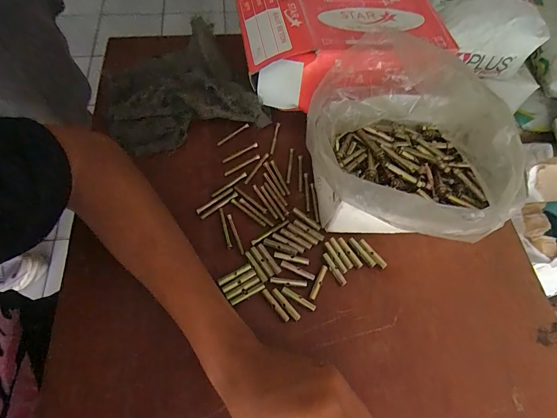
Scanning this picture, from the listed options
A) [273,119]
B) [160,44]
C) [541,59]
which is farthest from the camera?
[541,59]

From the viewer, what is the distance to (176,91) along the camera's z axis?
1.296 feet

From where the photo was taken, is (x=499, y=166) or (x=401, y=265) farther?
(x=401, y=265)

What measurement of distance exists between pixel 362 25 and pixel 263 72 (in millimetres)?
144

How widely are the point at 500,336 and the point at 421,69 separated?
282 millimetres

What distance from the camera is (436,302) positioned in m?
0.335

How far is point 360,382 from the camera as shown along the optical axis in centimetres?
29.8

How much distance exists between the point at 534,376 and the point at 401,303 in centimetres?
13.3

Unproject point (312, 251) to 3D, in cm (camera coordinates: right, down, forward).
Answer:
(3.6, 4.4, 34.4)

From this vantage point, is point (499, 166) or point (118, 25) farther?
point (118, 25)

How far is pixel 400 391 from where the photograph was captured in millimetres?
298

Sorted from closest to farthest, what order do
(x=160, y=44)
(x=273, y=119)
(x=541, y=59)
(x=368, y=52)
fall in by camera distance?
(x=368, y=52)
(x=273, y=119)
(x=160, y=44)
(x=541, y=59)

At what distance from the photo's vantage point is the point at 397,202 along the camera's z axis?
0.285 metres

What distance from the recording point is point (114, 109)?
0.380 meters

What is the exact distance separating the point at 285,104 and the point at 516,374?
36.0 cm

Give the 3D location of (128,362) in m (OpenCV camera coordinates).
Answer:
(-0.172, 0.176, 0.377)

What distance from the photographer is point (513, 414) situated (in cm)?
29.3

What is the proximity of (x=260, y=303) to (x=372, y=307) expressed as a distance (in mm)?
111

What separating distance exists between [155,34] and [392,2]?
1.072 ft

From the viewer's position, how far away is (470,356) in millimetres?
315

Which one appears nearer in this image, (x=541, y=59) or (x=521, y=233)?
(x=521, y=233)

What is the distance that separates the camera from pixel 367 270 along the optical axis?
1.121ft

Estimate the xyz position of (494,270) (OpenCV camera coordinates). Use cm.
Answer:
(22.9, 6.5, 35.3)
